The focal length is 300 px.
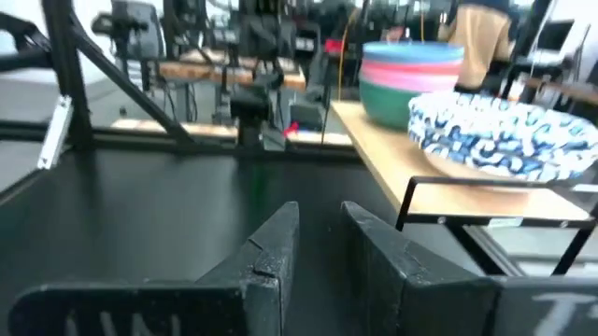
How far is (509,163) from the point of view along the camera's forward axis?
28.1 cm

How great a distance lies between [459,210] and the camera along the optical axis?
0.28 metres

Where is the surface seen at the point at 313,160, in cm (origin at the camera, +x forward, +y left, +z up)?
(71.6, -3.8, 2.0)

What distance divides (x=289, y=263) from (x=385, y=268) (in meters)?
0.02

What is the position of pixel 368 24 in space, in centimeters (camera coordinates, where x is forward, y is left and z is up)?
(325.3, -76.6, 154.8)

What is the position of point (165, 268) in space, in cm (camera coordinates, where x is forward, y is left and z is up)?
(37.5, 16.3, -12.3)

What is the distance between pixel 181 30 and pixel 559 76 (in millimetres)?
3406

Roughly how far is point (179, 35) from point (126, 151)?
1.46m

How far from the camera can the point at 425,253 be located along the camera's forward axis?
0.227ft

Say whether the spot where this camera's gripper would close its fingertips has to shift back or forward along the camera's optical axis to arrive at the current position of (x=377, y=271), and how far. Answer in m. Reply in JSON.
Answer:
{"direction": "back", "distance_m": 0.035}

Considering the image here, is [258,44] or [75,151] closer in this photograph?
[258,44]

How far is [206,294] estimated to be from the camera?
0.03 m

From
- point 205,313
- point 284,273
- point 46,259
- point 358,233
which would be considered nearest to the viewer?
point 205,313

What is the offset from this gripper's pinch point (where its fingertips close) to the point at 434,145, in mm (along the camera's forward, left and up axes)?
(208, -132, 43)

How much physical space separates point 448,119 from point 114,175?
0.56m

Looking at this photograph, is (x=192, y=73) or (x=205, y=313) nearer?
(x=205, y=313)

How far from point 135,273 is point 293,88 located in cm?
151.8

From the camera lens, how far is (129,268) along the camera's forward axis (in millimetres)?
370

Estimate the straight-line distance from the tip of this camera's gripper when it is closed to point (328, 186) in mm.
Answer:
502

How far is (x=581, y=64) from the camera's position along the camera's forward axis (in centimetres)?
283.7

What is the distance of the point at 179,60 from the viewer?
1697 millimetres

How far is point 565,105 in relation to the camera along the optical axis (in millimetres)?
2941

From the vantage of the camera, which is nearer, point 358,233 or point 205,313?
point 205,313

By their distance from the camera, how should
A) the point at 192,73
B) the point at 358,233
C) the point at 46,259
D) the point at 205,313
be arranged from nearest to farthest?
the point at 205,313 < the point at 358,233 < the point at 46,259 < the point at 192,73

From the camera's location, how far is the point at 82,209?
1.526 ft

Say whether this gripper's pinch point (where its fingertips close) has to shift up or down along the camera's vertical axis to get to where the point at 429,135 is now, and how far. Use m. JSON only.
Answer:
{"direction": "up", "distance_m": 0.053}

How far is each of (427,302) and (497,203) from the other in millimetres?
305
